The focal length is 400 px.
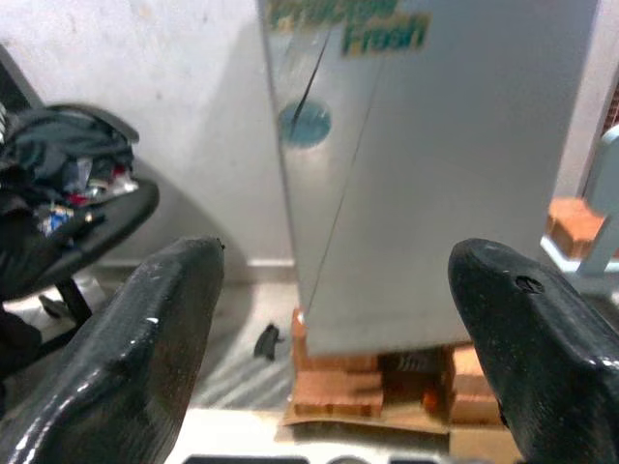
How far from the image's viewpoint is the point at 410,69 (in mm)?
496

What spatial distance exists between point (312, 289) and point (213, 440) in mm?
491

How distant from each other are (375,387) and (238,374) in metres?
0.376

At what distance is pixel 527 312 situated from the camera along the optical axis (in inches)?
2.72

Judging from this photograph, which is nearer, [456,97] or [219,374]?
[456,97]

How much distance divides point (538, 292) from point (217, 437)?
3.236ft

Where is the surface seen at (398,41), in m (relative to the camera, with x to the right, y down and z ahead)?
(0.105, -0.230, 0.476)

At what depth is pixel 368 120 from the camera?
0.524 m

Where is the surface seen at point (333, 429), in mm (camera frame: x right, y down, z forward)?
(47, 444, 883)

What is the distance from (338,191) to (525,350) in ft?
1.679

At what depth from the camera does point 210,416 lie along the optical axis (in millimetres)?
951

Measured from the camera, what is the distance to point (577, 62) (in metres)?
0.518

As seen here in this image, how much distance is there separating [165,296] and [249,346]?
1114 mm

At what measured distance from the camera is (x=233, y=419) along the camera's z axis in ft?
3.074

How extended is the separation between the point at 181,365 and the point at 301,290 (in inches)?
24.01

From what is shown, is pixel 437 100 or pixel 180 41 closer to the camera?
pixel 437 100

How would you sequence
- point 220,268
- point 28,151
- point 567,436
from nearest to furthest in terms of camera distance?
point 567,436 < point 220,268 < point 28,151

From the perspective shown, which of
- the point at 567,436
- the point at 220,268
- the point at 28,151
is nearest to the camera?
the point at 567,436

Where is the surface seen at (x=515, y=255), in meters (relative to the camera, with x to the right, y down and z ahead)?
(0.044, 0.005, 0.085)

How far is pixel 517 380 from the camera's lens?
2.84 inches

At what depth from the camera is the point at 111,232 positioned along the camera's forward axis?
0.870 metres

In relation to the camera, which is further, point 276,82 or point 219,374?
point 219,374

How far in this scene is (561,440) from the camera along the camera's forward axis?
0.063 m
